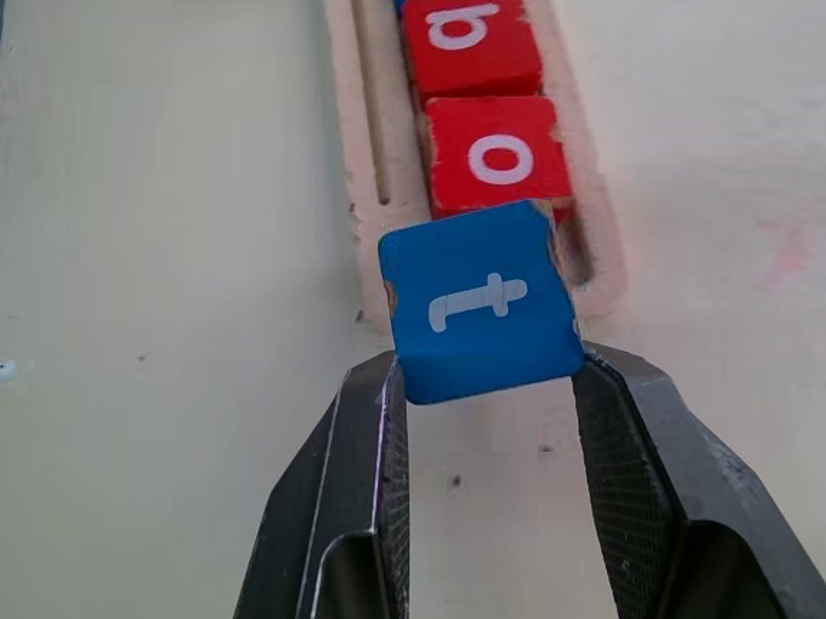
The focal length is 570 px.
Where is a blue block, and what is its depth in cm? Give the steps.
Location: (483, 316)
Endpoints: (460, 216), (498, 388)
Span in the image = √((498 - 460)² + (388 - 216)²) = 176 px
Physical span ≈ 3.1 cm
Depth = focal length × physical span / span in the image = 570 × 3.1 / 176 = 10.0 cm
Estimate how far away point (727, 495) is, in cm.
6.0
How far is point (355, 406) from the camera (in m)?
0.08
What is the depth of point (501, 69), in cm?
13.6
